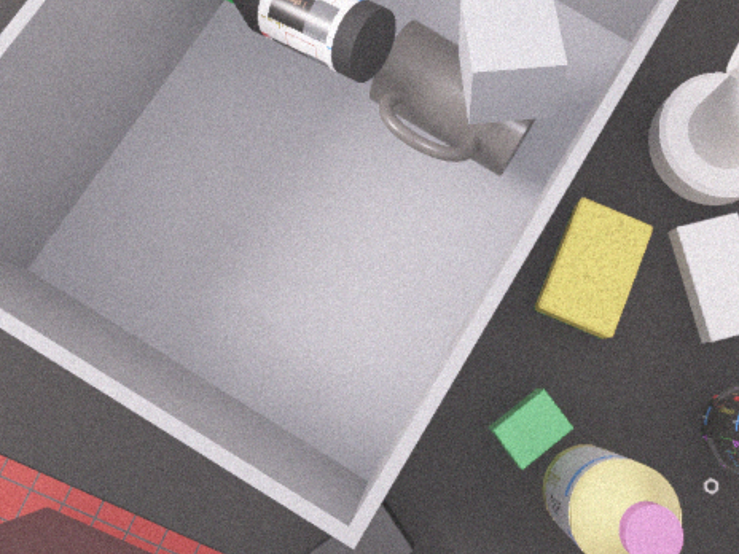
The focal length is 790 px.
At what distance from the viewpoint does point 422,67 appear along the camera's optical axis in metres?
0.53

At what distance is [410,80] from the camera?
0.53 metres

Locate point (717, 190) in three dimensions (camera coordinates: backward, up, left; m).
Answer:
(-0.540, 0.062, -0.251)

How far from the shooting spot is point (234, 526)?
22.31 inches

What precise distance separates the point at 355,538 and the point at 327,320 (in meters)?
0.21

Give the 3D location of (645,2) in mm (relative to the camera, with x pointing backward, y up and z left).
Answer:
(-529, 195, -196)

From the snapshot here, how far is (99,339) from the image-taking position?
49.2 cm

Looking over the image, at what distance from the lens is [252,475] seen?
0.40 metres

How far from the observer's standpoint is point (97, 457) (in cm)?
57.8

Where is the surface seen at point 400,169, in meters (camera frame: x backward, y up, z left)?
(-0.587, 0.081, -0.024)

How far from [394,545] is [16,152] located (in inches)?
13.44

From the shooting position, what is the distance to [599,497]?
1.417 feet

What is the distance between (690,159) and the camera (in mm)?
543

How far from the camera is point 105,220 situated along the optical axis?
59.5 centimetres
